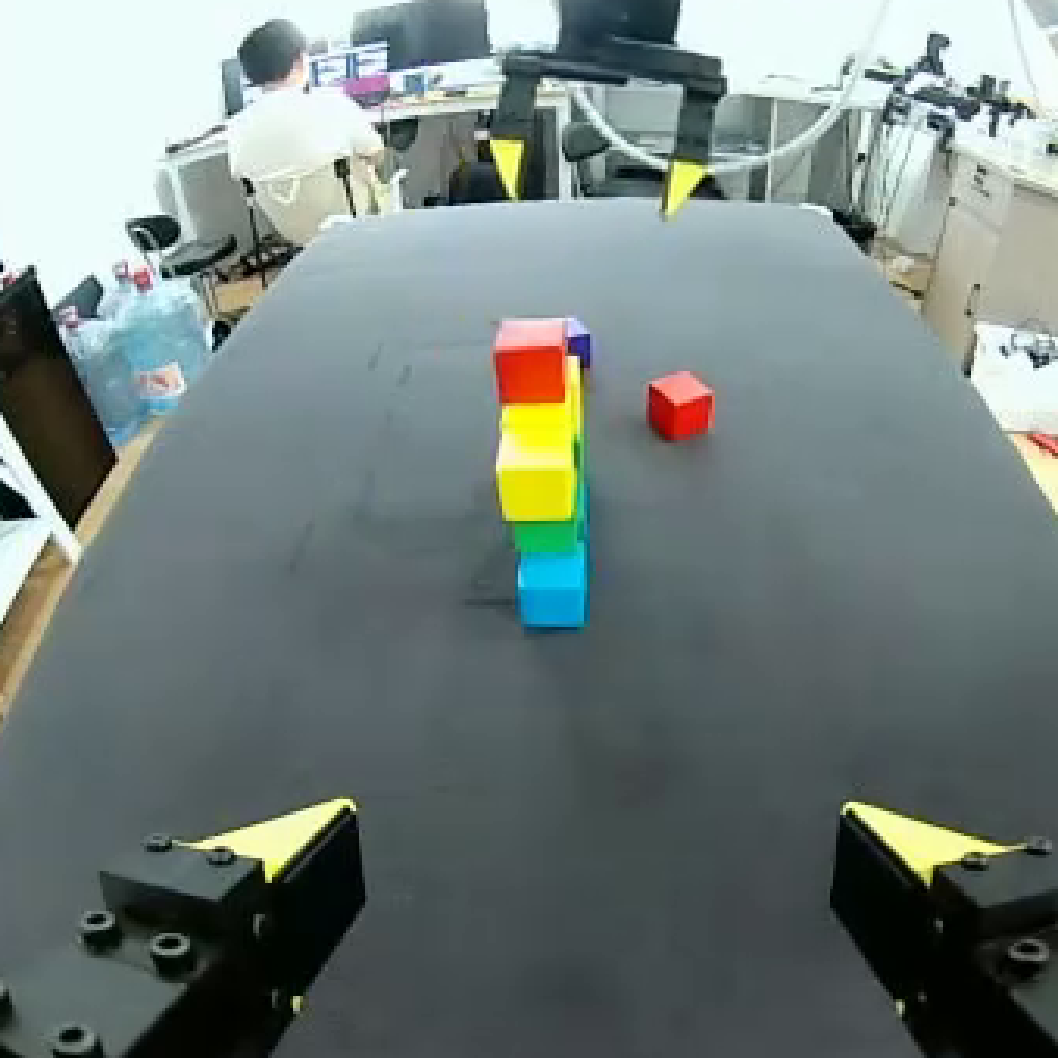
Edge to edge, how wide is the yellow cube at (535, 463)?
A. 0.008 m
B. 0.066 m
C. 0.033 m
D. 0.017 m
C. 0.033 m
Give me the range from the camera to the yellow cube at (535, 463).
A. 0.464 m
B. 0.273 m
B. 0.273 m
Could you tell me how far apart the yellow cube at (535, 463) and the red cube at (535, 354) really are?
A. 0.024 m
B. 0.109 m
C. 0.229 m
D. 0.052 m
D. 0.052 m
